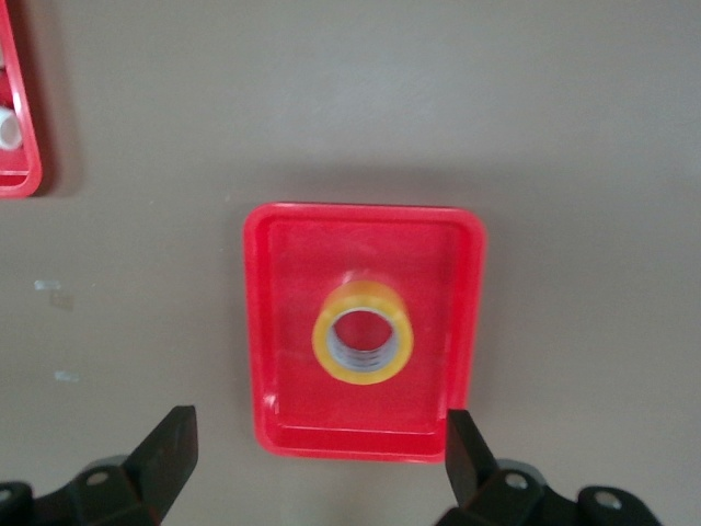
how far is it the tray near (274, 330) to point (221, 376)
Answer: 10.3 cm.
distance camera the tray near (274, 330)
Answer: 53.1 cm.
Is it more than 30 cm from the camera to point (650, 161)?
Answer: Yes.
How much distance separates the camera from point (359, 157)?
Answer: 46.8 cm.
Estimate depth: the tape near (363, 332).
Answer: 53.0 cm.
